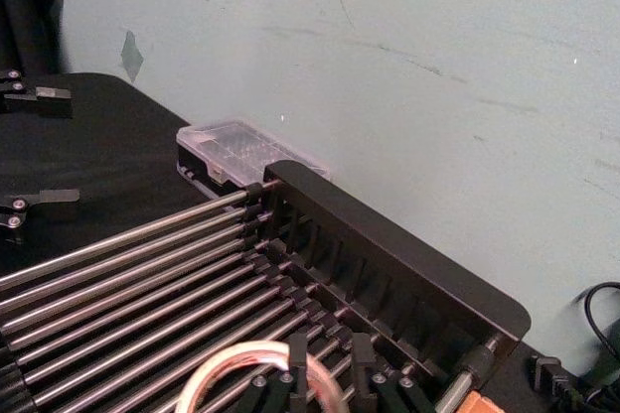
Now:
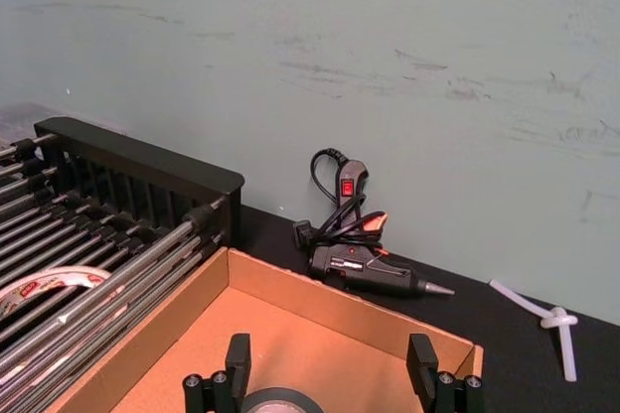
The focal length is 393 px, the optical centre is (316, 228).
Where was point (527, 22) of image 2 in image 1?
out of view
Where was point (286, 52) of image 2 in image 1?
[615, 151]
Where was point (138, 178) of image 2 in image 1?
[377, 265]
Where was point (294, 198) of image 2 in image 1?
[533, 314]
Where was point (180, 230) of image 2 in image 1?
[460, 388]
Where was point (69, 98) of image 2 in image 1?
[280, 125]
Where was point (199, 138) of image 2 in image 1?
[425, 209]
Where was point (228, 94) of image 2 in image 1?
[491, 175]
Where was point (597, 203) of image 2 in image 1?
out of view
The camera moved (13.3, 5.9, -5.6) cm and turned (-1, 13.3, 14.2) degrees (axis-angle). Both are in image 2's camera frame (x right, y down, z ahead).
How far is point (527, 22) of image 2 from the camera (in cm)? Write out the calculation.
Same point in image 1: out of view, so can't triangulate
Estimated depth ≈ 25.2 cm
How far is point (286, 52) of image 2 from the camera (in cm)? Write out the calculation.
Same point in image 1: (615, 151)
Lens distortion: small
Without the rotation = (615, 151) rotated by (1, -13.3, -14.2) degrees = (468, 102)
Parallax in x = 468 - 286 = 182 px
Pixels from centre = 468 - 316 = 152 px
Depth = (focal length · move right - pixels from centre · move ahead) / parallax = (393 · 13.3 - 152 · (-5.6)) / 182 = (5226.9 - (-851.2)) / 182 = 6078.1 / 182 = 33.4 cm
